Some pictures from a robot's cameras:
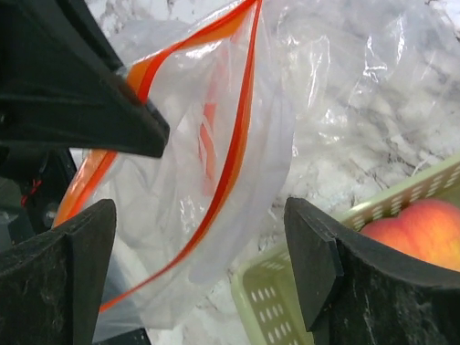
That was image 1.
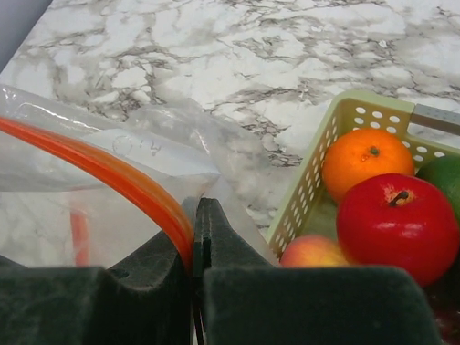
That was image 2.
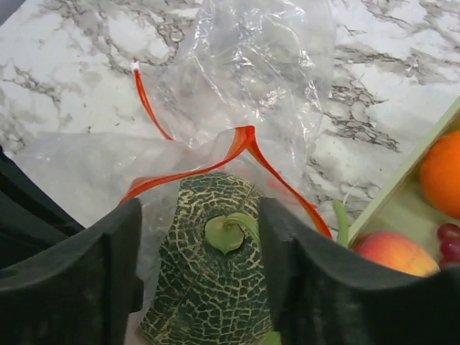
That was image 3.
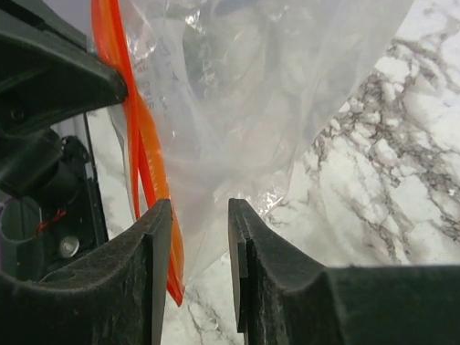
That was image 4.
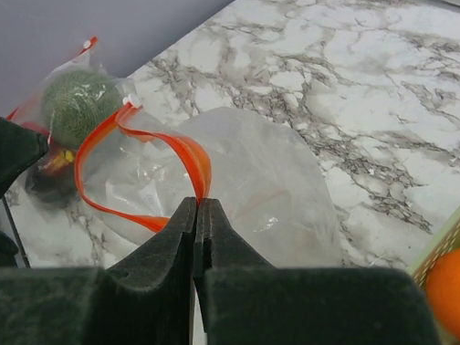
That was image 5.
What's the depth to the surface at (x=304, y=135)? 47.6 centimeters
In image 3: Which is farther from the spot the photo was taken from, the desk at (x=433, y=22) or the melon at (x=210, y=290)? the desk
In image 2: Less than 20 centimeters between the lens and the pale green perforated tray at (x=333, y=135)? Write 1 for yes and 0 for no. 0
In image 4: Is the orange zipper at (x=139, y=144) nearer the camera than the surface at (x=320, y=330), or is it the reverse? the surface at (x=320, y=330)
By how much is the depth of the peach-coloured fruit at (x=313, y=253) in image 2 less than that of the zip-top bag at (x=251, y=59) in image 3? 13.6 centimeters
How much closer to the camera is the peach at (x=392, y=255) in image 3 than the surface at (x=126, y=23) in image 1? 22.7 centimeters
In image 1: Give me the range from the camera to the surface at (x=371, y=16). 36.0 centimeters
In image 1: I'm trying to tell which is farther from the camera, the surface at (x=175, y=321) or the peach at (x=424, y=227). the surface at (x=175, y=321)
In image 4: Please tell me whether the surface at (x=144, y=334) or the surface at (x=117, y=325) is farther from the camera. the surface at (x=144, y=334)
